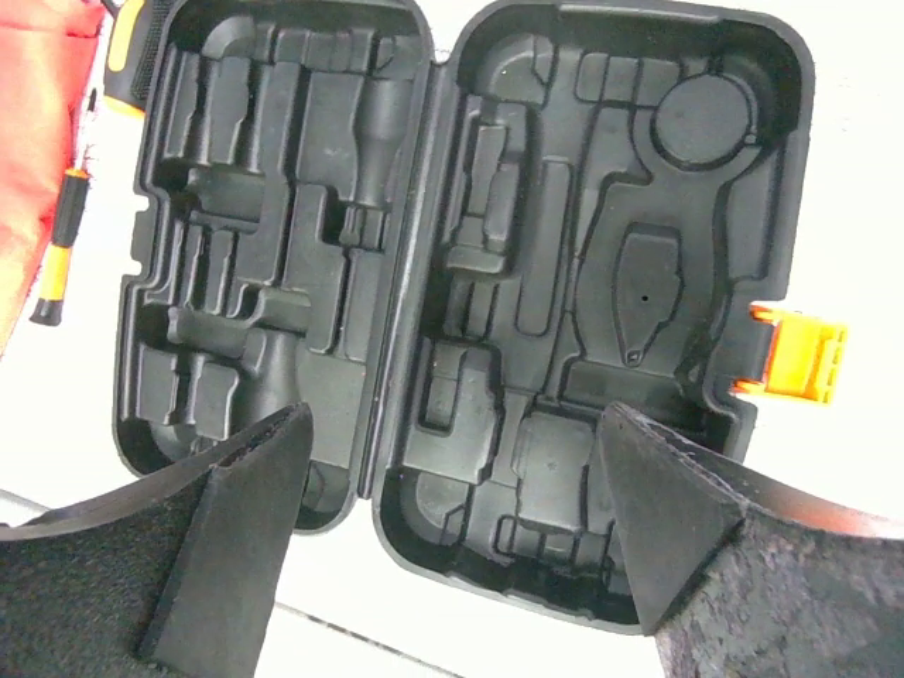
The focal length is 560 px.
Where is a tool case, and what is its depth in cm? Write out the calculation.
Location: (495, 243)
Opposite edges: (133, 241), (774, 335)
Size in pixels = √((774 - 133)² + (335 - 241)²) = 648 px
Actual size ≈ 29.4 cm
Distance from the camera = focal length · actual size / size in pixels = 560 · 29.4 / 648 = 25.4 cm
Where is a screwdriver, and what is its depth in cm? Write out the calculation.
Location: (71, 205)
Opposite edges: (44, 323), (97, 102)
Size in pixels = √((97 - 44)² + (323 - 102)²) = 227 px
Actual size ≈ 13.4 cm
Distance from the camera = focal length · actual size / size in pixels = 560 · 13.4 / 227 = 33.1 cm
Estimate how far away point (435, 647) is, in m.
0.282
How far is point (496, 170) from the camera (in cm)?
24.1
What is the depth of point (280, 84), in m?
0.261
